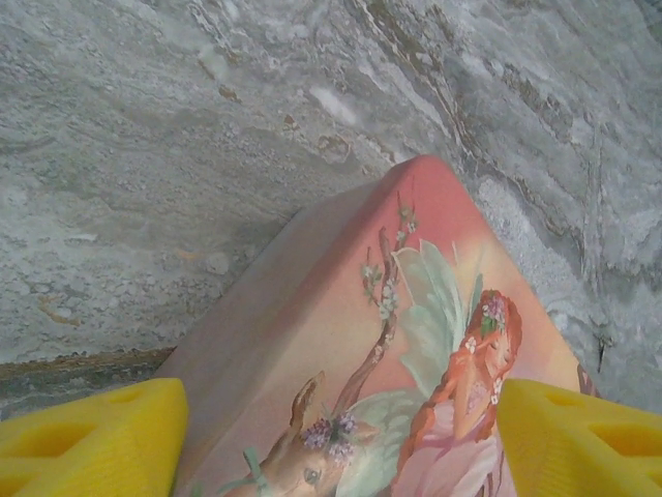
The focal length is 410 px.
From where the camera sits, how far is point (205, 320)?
0.553ft

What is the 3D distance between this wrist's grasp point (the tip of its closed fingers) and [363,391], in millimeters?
18

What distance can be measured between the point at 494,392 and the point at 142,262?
145 millimetres

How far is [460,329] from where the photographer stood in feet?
0.437

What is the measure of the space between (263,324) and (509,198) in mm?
278

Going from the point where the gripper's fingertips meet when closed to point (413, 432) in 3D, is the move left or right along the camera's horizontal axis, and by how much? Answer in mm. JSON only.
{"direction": "right", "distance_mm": 23}

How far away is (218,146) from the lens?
18.9 cm

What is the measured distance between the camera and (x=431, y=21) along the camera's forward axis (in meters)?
0.292

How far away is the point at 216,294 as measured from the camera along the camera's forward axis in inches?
7.17

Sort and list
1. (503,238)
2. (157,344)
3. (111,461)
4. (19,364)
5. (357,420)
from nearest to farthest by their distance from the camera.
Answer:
(111,461), (357,420), (19,364), (157,344), (503,238)

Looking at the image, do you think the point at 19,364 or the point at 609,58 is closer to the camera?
the point at 19,364

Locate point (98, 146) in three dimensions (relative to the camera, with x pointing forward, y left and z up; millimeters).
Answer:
(161, 92, 41)

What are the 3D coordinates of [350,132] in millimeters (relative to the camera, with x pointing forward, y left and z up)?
(236, -12, 68)

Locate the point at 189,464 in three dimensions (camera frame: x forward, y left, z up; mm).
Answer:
(87, 30, -47)

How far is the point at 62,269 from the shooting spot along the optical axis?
0.150 meters

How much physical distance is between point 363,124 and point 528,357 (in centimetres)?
15.6

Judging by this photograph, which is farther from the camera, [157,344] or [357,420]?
[157,344]

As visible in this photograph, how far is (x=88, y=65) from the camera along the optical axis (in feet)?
0.529

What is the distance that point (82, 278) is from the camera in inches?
6.03

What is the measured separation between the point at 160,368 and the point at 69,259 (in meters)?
0.054

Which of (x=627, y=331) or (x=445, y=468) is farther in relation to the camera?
(x=627, y=331)

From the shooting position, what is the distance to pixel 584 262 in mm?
396

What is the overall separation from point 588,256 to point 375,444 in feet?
1.248

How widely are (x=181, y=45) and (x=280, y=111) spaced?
2.15 inches

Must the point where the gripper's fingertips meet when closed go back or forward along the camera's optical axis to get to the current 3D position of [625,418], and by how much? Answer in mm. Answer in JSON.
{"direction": "back", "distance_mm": 23}

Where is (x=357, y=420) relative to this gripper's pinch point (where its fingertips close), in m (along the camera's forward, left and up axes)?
(0.015, -0.006, -0.011)

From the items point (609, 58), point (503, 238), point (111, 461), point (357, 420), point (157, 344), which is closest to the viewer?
point (111, 461)
